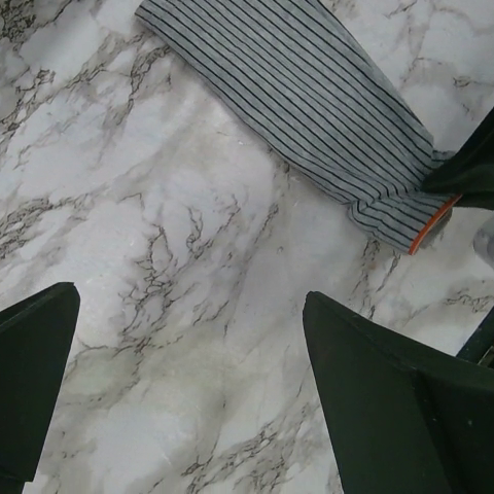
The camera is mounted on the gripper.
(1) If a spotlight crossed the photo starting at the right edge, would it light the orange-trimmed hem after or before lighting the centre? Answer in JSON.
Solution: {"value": "before"}
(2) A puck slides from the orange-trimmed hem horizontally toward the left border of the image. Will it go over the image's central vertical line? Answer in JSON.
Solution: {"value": "yes"}
